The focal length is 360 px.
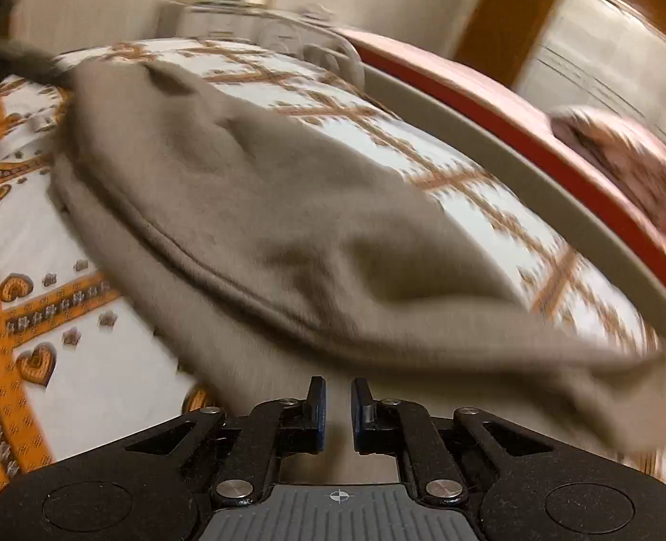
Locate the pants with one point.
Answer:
[254, 219]

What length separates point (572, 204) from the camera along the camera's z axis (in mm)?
842

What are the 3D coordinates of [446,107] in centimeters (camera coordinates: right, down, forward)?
(36.3, -53.6, 103.1)

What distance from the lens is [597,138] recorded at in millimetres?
884

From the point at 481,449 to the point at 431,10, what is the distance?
4320 mm

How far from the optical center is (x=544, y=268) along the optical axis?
0.346 m

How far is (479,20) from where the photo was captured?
3.208 metres

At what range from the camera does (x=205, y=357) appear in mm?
145

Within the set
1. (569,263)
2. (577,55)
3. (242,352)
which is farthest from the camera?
(577,55)

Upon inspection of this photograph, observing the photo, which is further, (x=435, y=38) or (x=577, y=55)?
(x=435, y=38)

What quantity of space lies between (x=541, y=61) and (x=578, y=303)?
12.314 feet

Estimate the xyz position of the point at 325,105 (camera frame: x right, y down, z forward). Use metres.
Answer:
(-0.012, -0.250, 0.497)

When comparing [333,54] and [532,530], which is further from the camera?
[333,54]

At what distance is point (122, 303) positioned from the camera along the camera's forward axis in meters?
0.162

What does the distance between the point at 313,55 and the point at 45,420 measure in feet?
2.881

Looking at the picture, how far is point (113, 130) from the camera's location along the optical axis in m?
0.218

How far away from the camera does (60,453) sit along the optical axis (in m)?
0.098

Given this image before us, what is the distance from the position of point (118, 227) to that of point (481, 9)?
15.410ft
